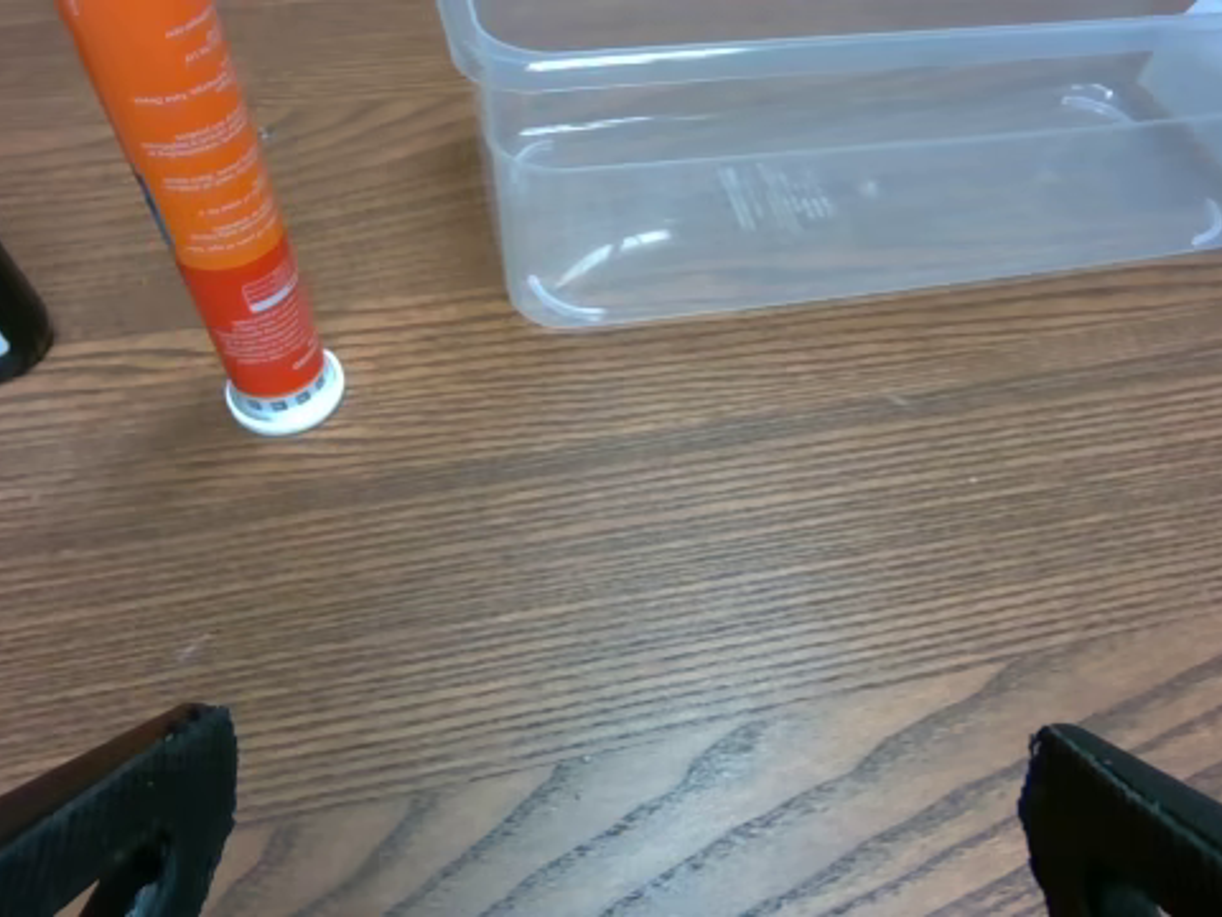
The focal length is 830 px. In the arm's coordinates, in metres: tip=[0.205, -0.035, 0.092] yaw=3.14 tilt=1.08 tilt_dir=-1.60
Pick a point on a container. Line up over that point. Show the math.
Container: pixel (757, 151)
Going straight down, the gripper lands at: (591, 893)
Error right in the image ≈ 0.038 m
Error up in the image ≈ 0.171 m
Image right, in the arm's axes = (cos(yaw), sin(yaw)) = (cos(3.14), sin(3.14)) = (-1.000, 0.002)
Image up, in the arm's axes = (-sin(yaw), cos(yaw)) = (-0.002, -1.000)
Move = error right × image right + error up × image up = 0.038 × (-1.000, 0.002) + 0.171 × (-0.002, -1.000) = (-0.038, -0.171) m
New position = tip + move = (0.205, -0.035) + (-0.038, -0.171) = (0.167, -0.206) m
Distance to move = √((-0.038)² + (-0.171)²) = 0.175 m
Lined up before moving (within 0.02 m)? 0.175 ≥ 0.02, so no
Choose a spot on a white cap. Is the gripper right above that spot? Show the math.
White cap: pixel (286, 416)
Going straight down, the gripper lands at: (591, 893)
Error right in the image ≈ -0.092 m
Error up in the image ≈ 0.122 m
Image right, in the arm's axes = (cos(yaw), sin(yaw)) = (cos(3.14), sin(3.14)) = (-1.000, 0.002)
Image up, in the arm's axes = (-sin(yaw), cos(yaw)) = (-0.002, -1.000)
Move = error right × image right + error up × image up = -0.092 × (-1.000, 0.002) + 0.122 × (-0.002, -1.000) = (0.092, -0.122) m
New position = tip + move = (0.205, -0.035) + (0.092, -0.122) = (0.297, -0.157) m
Distance to move = √(0.092² + (-0.122)²) = 0.153 m
Lined up (within 0.02 m)? 0.153 ≥ 0.02, so no
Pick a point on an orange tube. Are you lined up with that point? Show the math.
Orange tube: pixel (151, 42)
Going straight down, the gripper lands at: (591, 893)
Error right in the image ≈ -0.091 m
Error up in the image ≈ 0.127 m
Image right, in the arm's axes = (cos(yaw), sin(yaw)) = (cos(3.14), sin(3.14)) = (-1.000, 0.002)
Image up, in the arm's axes = (-sin(yaw), cos(yaw)) = (-0.002, -1.000)
Move = error right × image right + error up × image up = -0.091 × (-1.000, 0.002) + 0.127 × (-0.002, -1.000) = (0.091, -0.127) m
New position = tip + move = (0.205, -0.035) + (0.091, -0.127) = (0.296, -0.162) m
Distance to move = √(0.091² + (-0.127)²) = 0.156 m
Lined up (within 0.02 m)? 0.156 ≥ 0.02, so no
